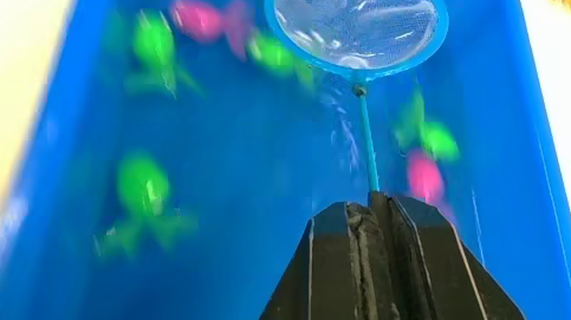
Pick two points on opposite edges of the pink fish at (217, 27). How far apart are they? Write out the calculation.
Actual size ≈ 3.4 cm
Edge pixels: (177, 26), (251, 29)
Apparent size = √((251 - 177)² + (29 - 26)²) = 74 px
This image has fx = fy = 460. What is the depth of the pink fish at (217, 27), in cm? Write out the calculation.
Distance from the camera = focal length × actual size / apparent size = 460 × 3.4 / 74 = 21.1 cm
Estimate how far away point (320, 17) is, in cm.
18.5
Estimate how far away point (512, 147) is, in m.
0.212
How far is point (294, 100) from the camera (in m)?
0.218
